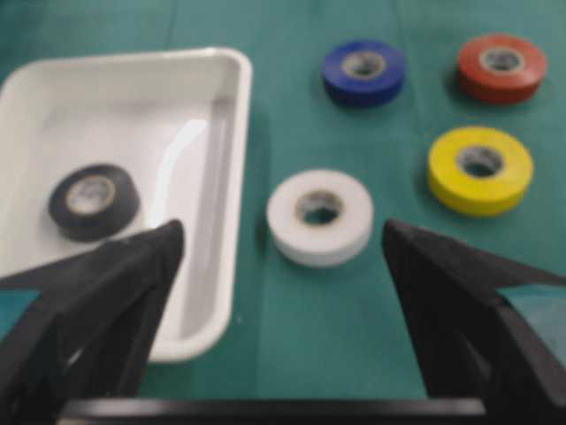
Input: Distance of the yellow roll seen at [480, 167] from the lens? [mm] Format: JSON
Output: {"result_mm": 441}
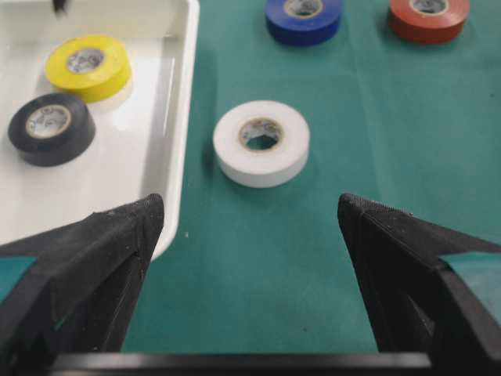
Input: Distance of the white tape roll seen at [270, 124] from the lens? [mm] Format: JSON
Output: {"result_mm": 404}
